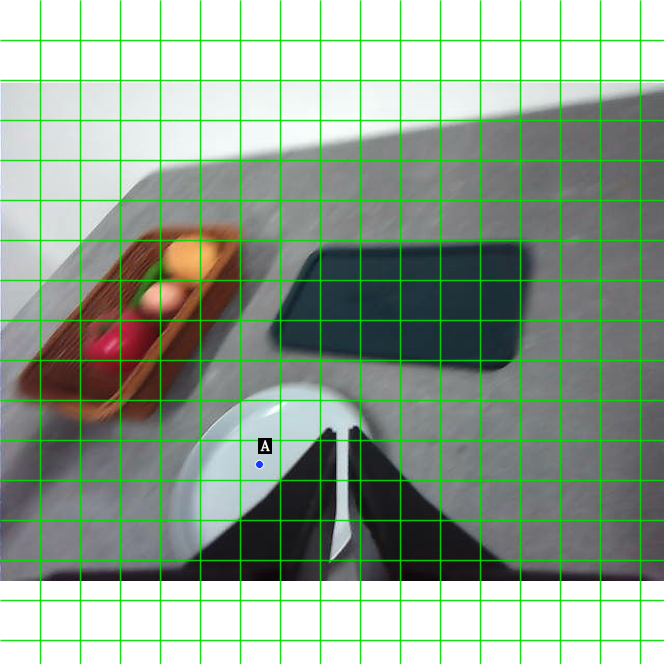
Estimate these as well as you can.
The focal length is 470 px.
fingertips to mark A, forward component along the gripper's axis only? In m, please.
Approx. 0.253 m.

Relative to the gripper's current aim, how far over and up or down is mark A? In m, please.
Left: 0.074 m / down: 0.199 m.

